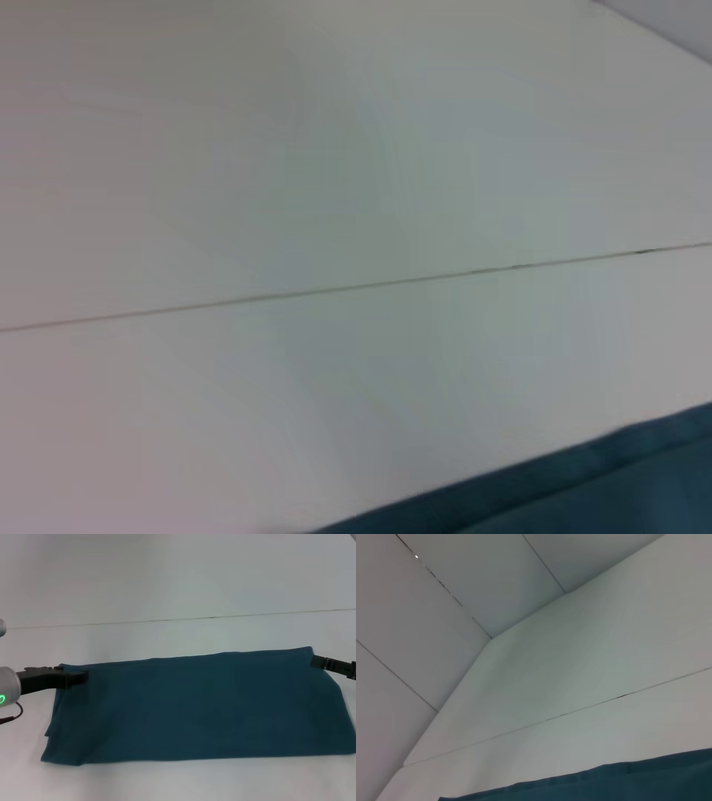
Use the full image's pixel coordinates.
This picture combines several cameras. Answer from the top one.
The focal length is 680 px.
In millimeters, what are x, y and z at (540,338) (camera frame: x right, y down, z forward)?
(104, 36, 371)

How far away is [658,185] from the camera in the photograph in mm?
561

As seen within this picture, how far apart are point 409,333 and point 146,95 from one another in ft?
0.95

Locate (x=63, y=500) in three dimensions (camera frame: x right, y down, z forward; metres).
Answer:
(-0.102, 0.082, 0.245)

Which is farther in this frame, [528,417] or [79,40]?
[79,40]

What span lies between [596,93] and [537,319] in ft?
1.37

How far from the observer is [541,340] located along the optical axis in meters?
0.37

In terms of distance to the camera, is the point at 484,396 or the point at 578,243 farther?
the point at 578,243

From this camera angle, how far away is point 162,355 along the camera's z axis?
308 millimetres

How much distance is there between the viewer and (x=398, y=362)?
334 mm

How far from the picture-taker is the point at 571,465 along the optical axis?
0.30m

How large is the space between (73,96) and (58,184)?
11.5 centimetres

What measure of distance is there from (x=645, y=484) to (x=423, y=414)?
0.10 m

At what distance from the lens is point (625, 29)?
37.38 inches

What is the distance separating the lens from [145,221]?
0.38 metres

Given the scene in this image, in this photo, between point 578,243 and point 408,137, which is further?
point 408,137

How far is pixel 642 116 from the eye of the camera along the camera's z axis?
68.7 centimetres
